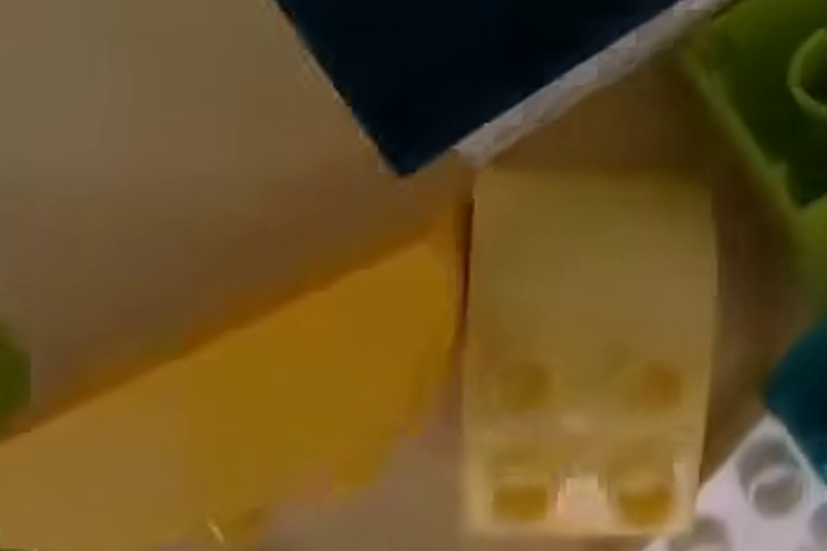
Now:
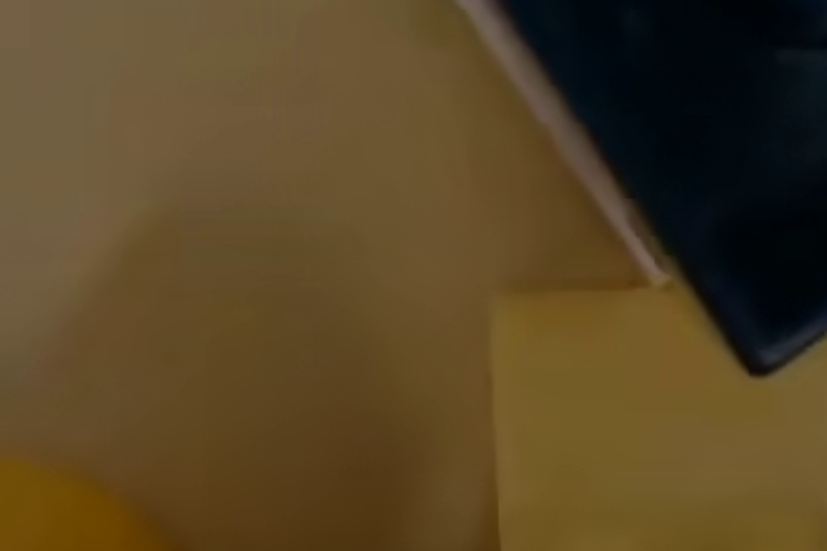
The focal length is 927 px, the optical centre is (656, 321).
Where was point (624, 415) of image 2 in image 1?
[420, 236]
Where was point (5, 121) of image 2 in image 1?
out of view
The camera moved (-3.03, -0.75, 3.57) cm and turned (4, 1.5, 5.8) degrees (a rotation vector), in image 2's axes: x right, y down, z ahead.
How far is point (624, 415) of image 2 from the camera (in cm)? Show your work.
Match in image 1: (420, 236)
Lens distortion: small
Corrected for the turn = (420, 236) rotated by (-4, -1.5, -5.8) degrees = (391, 326)
Shift in x = 391 - 624 = -233 px
Pixels from centre = 391 - 656 = -265 px
Depth = (focal length * move right - pixels from centre * move ahead) / shift = (927 * (-3.03) - (-265) * 3.57) / (-233) = (-2808.81 - (-946.05)) / (-233) = -1862.76 / (-233) = 8.0 cm
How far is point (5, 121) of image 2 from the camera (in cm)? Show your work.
Match in image 1: out of view, so can't triangulate
Estimated depth: about 8.3 cm
